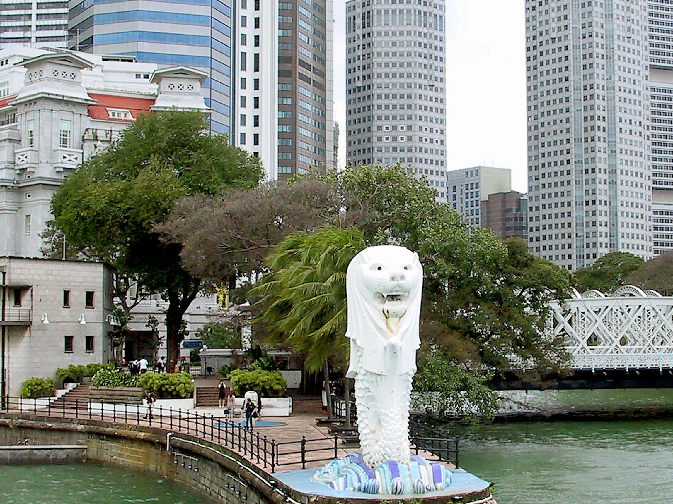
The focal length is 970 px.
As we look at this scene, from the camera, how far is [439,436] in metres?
35.0

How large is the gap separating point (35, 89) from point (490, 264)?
133 ft

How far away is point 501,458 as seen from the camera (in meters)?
37.4

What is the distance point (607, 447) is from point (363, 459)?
914 inches

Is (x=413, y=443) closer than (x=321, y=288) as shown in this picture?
Yes

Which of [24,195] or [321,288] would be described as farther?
[24,195]

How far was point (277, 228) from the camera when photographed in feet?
140

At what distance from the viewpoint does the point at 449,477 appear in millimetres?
20188

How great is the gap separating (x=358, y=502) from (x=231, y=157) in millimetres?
37231

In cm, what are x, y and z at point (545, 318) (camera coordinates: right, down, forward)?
(1034, 329, 4768)

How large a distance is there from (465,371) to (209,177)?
19.6 meters

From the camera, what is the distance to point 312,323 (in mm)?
34598

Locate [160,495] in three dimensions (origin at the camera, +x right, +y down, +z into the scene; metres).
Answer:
(-5.44, 7.56, 30.35)

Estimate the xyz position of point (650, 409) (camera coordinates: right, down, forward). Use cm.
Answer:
(1889, 952, 5765)

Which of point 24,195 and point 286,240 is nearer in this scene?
point 286,240

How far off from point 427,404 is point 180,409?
32.8 ft

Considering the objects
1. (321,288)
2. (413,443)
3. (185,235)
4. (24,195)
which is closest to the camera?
(413,443)

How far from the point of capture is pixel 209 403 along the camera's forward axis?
41182 millimetres

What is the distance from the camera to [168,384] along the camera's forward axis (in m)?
41.6

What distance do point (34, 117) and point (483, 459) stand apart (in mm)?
45546

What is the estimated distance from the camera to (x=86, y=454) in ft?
123

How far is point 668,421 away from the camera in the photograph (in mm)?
52702

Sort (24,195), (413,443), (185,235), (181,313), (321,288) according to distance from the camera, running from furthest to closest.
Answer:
1. (24,195)
2. (181,313)
3. (185,235)
4. (321,288)
5. (413,443)
